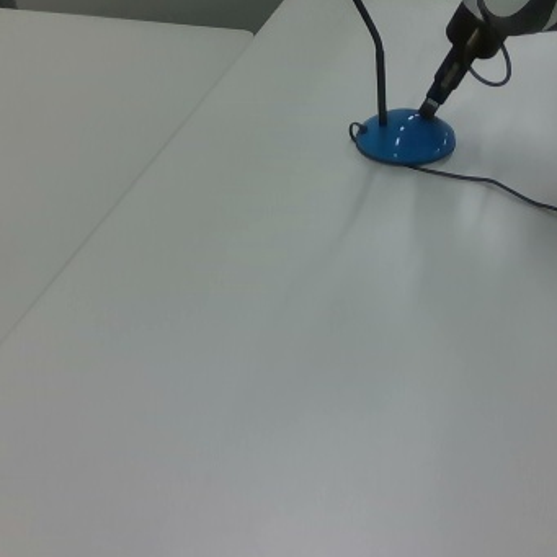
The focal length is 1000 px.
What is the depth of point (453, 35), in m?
1.279
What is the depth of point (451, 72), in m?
1.295
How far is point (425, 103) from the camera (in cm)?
138.1
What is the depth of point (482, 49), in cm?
127.1
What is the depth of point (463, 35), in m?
1.267
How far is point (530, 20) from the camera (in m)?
1.083
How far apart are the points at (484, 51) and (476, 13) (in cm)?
5.7
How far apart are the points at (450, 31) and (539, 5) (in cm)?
22.2
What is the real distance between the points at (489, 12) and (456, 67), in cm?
18.4
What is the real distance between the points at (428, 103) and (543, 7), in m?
0.314
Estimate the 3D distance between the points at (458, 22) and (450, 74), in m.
0.067
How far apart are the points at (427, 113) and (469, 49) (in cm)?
13.0
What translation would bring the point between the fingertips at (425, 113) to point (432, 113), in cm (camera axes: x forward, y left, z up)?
-1.2, -0.7, -0.2
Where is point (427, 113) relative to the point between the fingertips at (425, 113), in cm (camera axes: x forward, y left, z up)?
-1.7, 0.1, -0.2
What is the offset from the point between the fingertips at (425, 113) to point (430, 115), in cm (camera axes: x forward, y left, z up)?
-1.8, -0.3, -0.5
